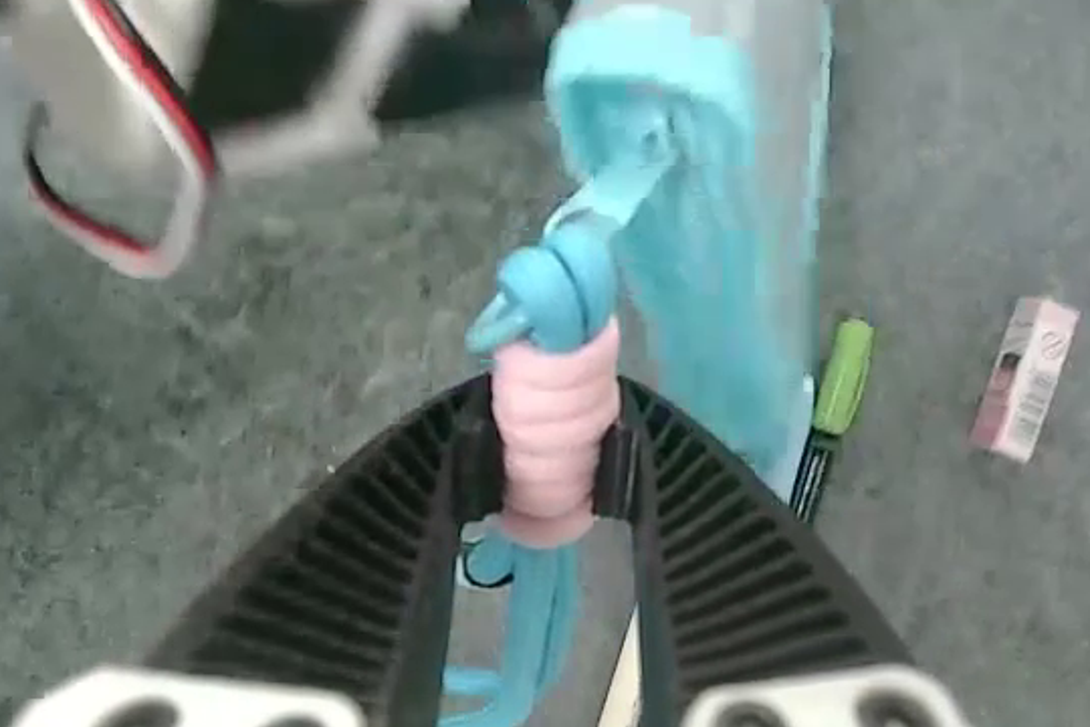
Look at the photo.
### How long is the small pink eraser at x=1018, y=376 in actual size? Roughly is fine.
6 cm

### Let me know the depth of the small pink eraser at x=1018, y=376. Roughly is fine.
34 cm

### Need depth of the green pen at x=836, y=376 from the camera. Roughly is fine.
32 cm

